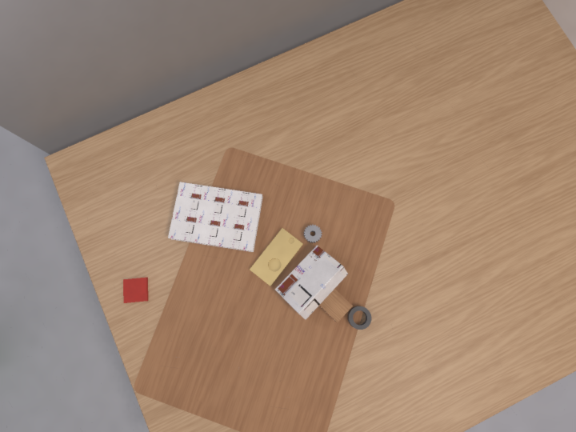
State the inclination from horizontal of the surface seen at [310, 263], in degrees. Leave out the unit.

31

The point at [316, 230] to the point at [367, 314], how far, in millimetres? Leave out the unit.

222

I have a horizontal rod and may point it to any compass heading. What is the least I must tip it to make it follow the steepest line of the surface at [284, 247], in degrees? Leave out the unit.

0

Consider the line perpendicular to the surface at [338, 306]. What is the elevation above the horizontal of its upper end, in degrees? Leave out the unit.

90

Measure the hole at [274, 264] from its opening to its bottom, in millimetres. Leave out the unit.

7

